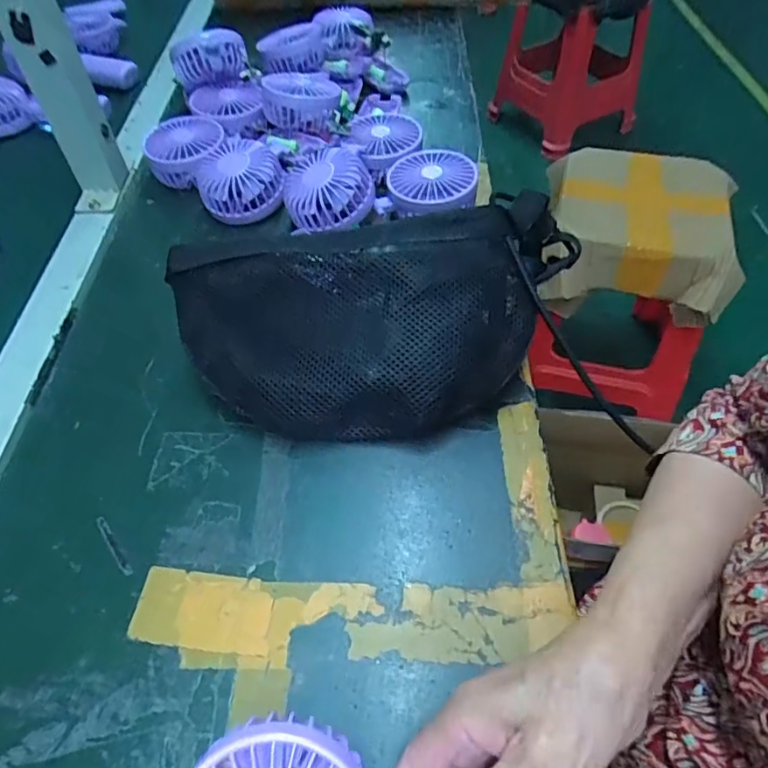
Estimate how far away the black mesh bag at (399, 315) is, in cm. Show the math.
Edge pixels: (176, 313), (581, 252)
Actual span ≈ 31.0 cm
Apparent span = √((581 − 176)² + (313 − 252)²) = 410 px
Focal length ≈ 560 px
Distance from the camera = focal length × actual span / apparent span = 560 × 31.0 / 410 = 42.3 cm
